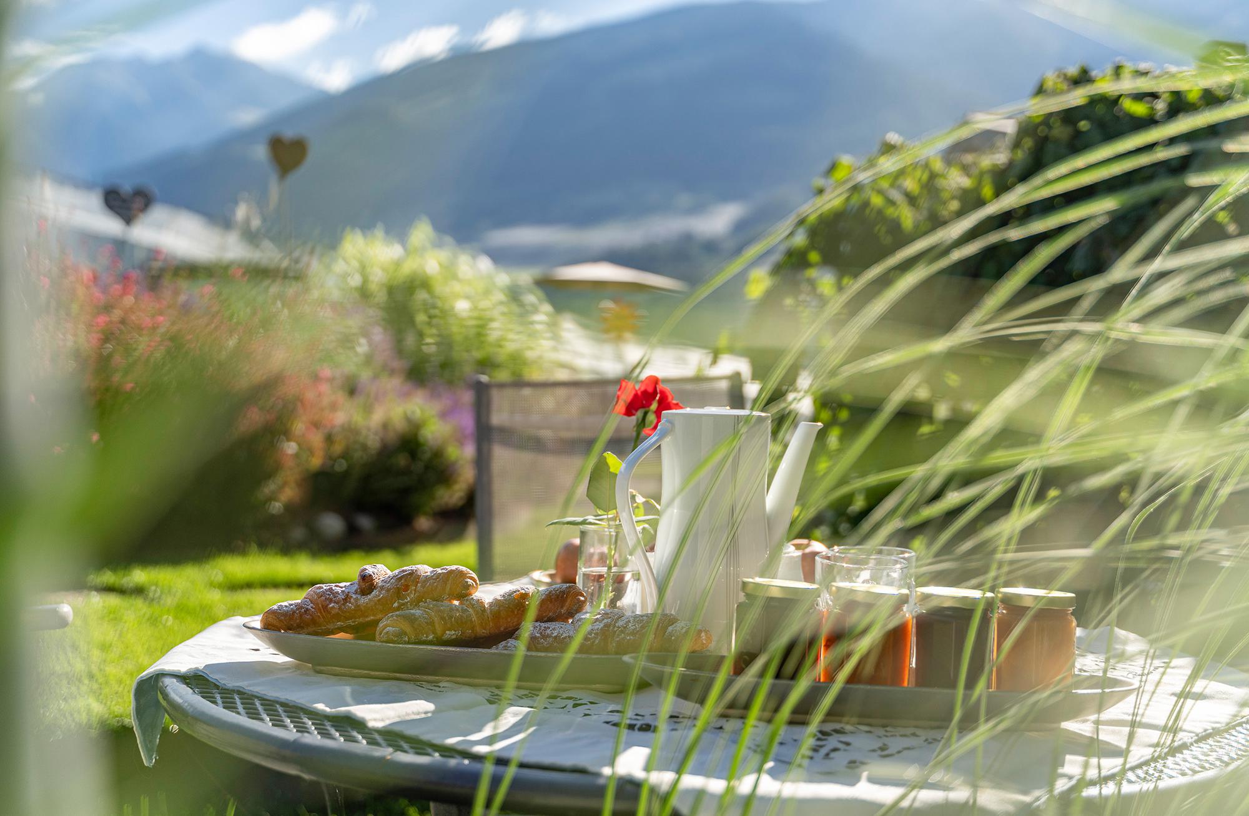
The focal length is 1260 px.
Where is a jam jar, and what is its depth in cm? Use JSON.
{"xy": [1034, 639], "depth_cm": 91.1}
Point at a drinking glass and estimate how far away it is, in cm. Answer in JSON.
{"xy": [865, 614], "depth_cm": 85.3}
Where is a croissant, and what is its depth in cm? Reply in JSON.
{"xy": [617, 634], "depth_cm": 96.4}
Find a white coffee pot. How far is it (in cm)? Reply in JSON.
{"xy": [713, 511], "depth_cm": 101.3}
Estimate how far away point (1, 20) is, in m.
0.398
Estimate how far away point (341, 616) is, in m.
1.026
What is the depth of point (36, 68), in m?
0.406
